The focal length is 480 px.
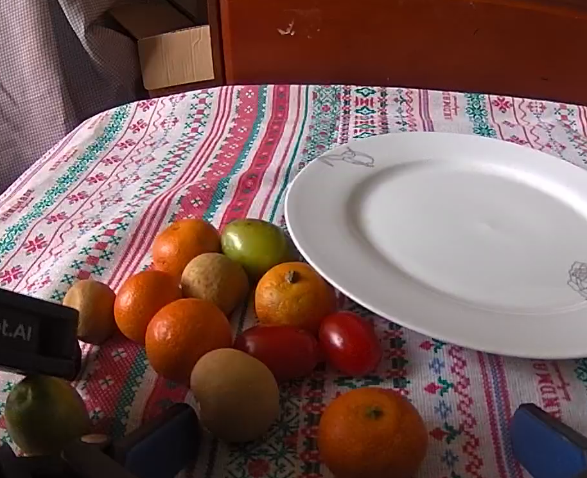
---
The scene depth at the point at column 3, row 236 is 272 mm.
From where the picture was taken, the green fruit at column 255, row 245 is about 206 mm away.
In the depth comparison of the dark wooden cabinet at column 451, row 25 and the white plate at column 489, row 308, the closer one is the white plate.
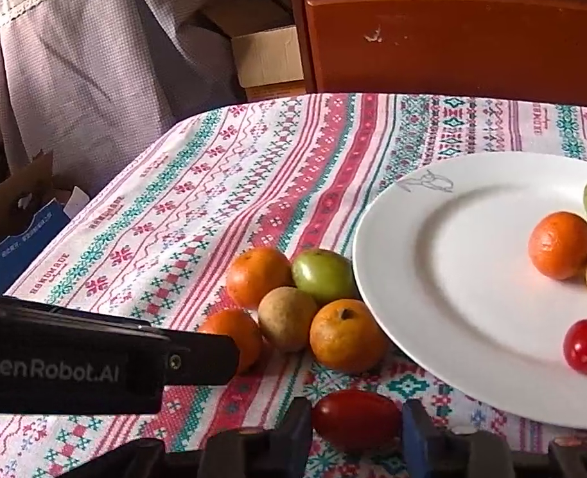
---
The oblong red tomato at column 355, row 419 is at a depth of 134 mm.
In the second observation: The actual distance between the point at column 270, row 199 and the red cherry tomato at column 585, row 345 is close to 220 mm.
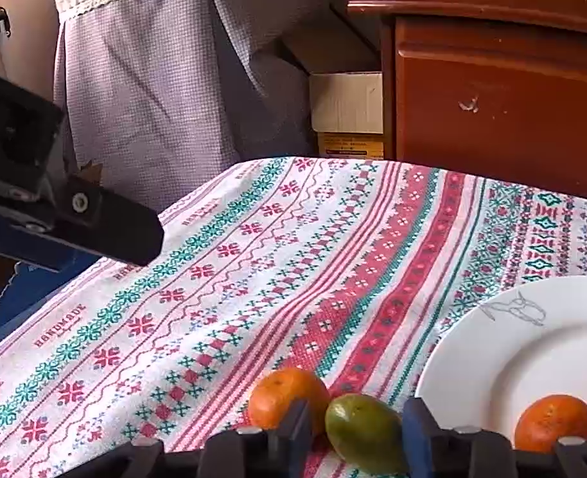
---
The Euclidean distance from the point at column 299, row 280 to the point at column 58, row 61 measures 527 mm.
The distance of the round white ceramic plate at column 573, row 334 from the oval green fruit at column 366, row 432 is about 120 mm.
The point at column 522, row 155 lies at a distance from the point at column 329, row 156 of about 293 mm.
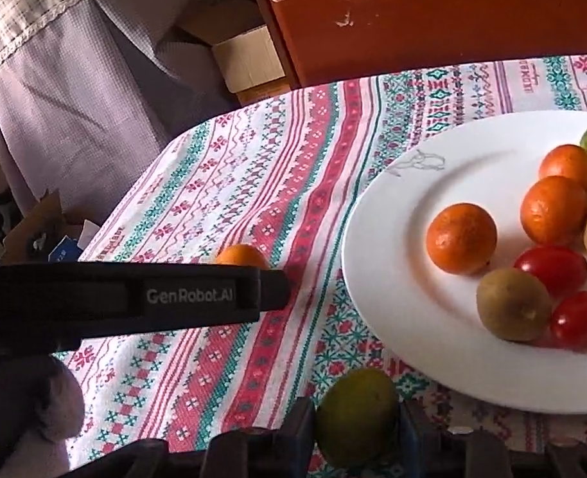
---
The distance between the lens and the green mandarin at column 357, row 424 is 125 mm.
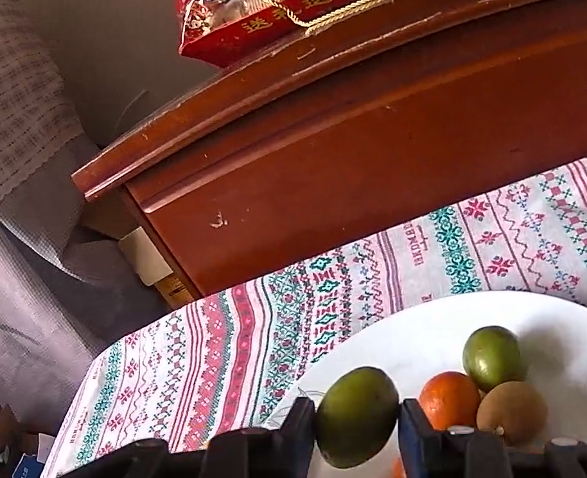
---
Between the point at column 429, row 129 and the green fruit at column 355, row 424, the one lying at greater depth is the point at column 429, row 129.
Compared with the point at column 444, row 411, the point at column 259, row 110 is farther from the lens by 143 mm.
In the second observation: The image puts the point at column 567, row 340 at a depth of 157 mm.
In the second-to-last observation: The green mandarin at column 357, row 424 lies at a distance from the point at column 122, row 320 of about 70 mm.
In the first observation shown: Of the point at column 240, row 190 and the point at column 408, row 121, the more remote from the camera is the point at column 408, row 121.
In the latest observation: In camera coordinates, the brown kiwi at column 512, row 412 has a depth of 164 mm.
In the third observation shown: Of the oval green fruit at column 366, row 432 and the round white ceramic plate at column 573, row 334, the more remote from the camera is the round white ceramic plate.
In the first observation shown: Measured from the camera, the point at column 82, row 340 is 181 mm away.
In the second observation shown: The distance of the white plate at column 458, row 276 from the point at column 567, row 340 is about 67 mm.
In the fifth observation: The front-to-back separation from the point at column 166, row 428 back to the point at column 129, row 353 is 98 mm.
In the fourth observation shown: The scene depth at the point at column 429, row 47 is 362 mm.
